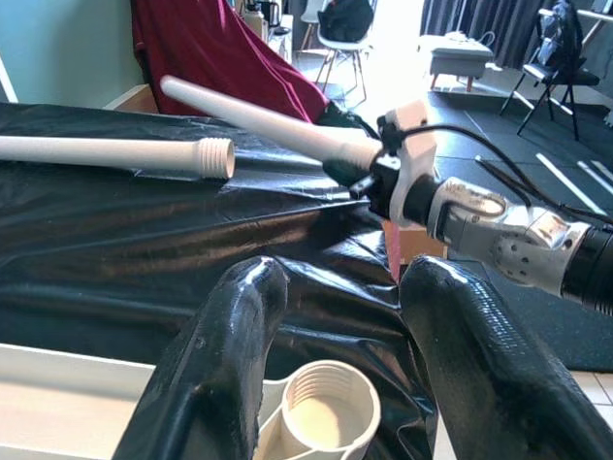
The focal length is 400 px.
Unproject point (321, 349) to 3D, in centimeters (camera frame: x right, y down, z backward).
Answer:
(1.1, 8.7, -28.7)

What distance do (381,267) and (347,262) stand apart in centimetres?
3.1

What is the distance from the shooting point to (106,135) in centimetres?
52.6

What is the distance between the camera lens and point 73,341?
11.30 inches

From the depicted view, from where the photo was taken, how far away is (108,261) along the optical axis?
34.9 centimetres

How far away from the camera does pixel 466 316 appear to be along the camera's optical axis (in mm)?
70

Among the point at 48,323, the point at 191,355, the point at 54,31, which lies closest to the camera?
the point at 191,355

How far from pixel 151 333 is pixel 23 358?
78mm

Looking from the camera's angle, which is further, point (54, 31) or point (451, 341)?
point (54, 31)

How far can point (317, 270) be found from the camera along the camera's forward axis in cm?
35.7

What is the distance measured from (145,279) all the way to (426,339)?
0.294 meters

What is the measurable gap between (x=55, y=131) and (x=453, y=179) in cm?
50.7

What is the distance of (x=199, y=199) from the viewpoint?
431 millimetres

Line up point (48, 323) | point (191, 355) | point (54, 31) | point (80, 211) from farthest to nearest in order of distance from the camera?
point (54, 31), point (80, 211), point (48, 323), point (191, 355)

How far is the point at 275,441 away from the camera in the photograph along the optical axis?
0.215m

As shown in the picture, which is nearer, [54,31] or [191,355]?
[191,355]

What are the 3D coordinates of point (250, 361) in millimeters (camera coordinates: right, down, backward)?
(-10, 23, -70)

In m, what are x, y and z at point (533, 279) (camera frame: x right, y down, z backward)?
(0.187, 0.041, -0.320)

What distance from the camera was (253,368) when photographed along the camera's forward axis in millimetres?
72

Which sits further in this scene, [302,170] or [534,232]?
[302,170]

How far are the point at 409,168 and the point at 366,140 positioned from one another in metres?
0.073

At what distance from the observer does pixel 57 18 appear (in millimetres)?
872

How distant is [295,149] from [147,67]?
2.857 ft
